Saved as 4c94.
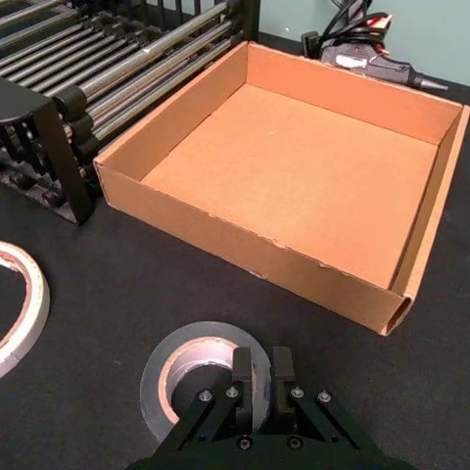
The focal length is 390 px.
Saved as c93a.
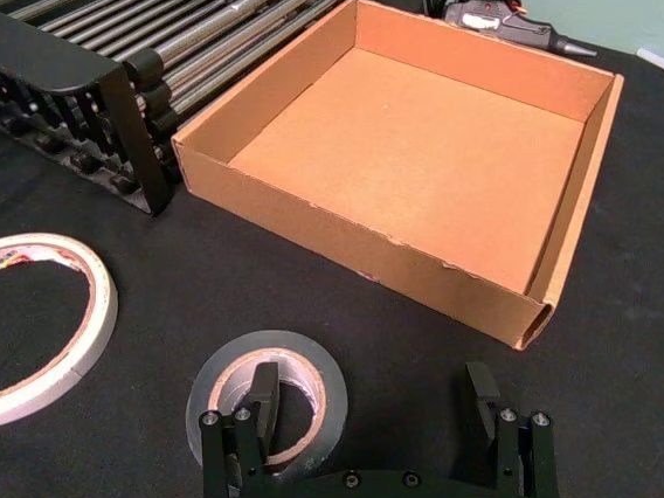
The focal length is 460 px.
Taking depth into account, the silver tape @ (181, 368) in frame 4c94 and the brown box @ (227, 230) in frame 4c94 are 7.7 cm apart.
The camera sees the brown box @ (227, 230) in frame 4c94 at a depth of 21.8 cm.
